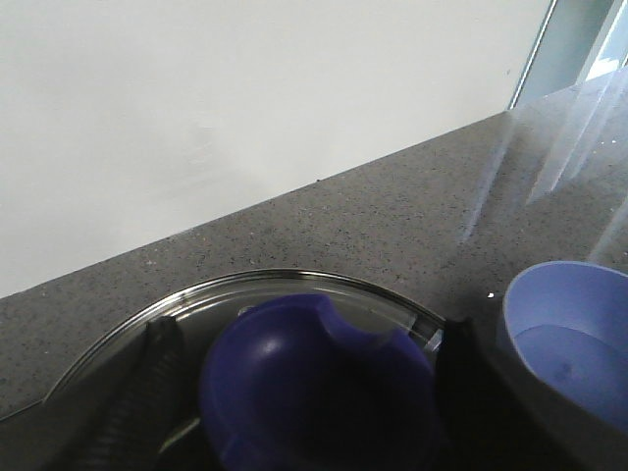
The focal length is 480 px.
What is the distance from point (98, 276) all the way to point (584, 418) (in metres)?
0.377

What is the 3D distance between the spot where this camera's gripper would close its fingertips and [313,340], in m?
0.024

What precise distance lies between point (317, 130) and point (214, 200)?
0.122 m

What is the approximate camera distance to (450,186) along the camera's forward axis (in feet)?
1.807

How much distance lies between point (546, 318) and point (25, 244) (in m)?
0.391

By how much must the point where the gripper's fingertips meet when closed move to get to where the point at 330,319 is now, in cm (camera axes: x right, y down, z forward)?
(0.5, -0.2, 2.7)

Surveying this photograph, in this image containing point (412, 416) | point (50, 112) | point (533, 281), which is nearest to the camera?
point (412, 416)

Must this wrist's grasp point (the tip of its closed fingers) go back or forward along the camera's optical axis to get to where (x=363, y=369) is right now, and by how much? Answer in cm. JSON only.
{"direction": "forward", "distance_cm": 2.2}

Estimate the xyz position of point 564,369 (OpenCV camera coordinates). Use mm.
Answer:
(183, 112, 358)

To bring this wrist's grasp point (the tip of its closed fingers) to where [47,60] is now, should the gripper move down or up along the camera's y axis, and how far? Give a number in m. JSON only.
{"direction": "up", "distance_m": 0.124}

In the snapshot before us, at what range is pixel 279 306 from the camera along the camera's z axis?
142 millimetres

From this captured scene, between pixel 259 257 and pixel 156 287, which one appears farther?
pixel 259 257

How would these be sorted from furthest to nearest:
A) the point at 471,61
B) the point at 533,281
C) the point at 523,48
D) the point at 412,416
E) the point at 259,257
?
the point at 523,48 > the point at 471,61 > the point at 259,257 > the point at 533,281 > the point at 412,416

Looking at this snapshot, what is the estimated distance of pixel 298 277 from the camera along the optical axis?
0.698 ft

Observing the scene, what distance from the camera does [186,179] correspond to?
405mm

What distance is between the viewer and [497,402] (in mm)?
85

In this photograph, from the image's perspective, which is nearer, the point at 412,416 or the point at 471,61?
the point at 412,416

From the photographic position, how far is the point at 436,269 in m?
0.446

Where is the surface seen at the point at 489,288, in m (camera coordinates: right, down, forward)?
(0.156, 0.065, 0.434)

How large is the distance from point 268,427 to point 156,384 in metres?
0.039

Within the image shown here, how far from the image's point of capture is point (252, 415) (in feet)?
0.401

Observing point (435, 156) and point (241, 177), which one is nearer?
point (241, 177)

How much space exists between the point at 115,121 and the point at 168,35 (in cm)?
6.8

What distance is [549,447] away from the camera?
0.068m

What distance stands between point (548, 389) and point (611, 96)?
890mm

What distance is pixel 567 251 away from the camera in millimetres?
489

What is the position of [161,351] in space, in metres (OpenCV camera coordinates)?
(-0.030, 0.027, 0.096)
